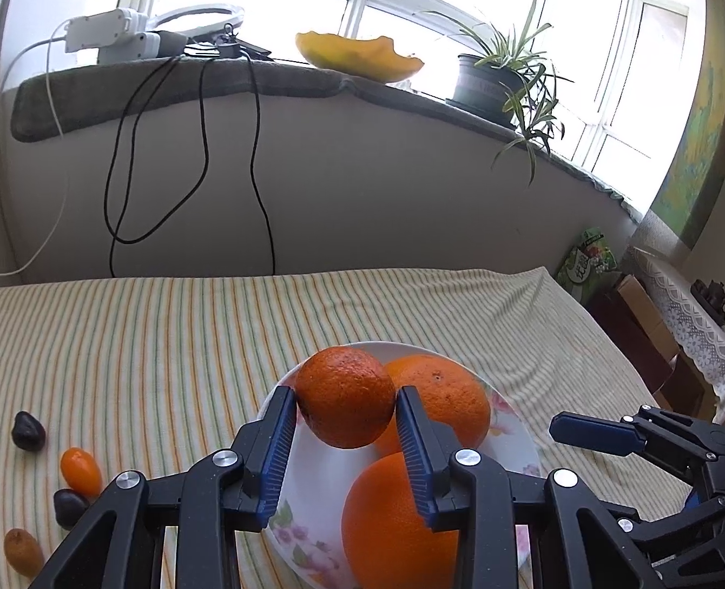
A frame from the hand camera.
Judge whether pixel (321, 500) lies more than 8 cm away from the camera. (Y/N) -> Y
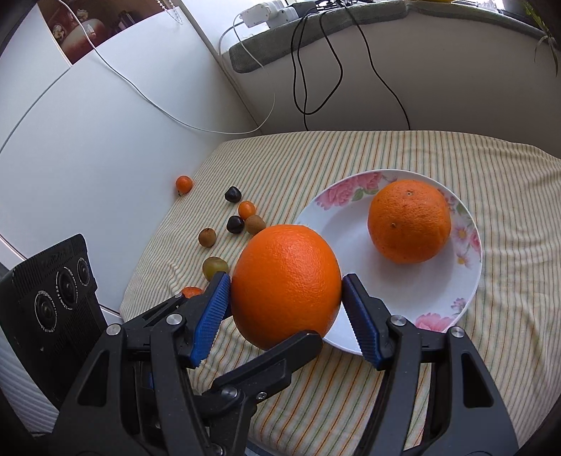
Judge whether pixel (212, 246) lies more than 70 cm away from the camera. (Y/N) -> N
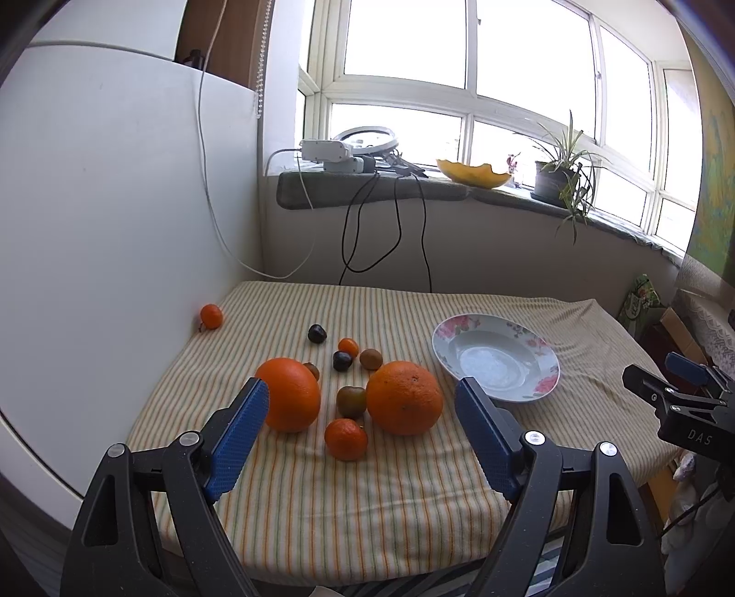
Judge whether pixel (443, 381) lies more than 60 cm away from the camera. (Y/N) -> N
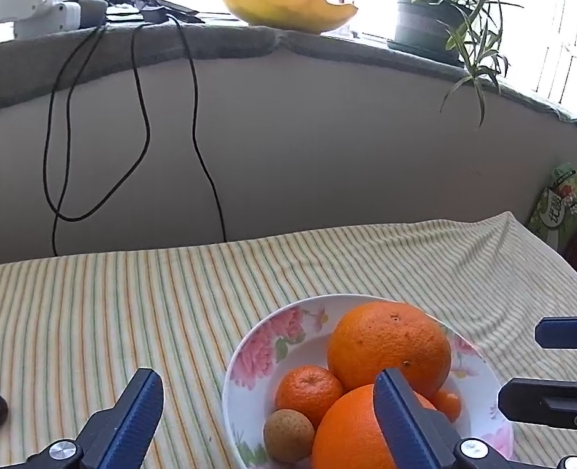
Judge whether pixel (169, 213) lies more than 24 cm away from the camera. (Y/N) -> Y
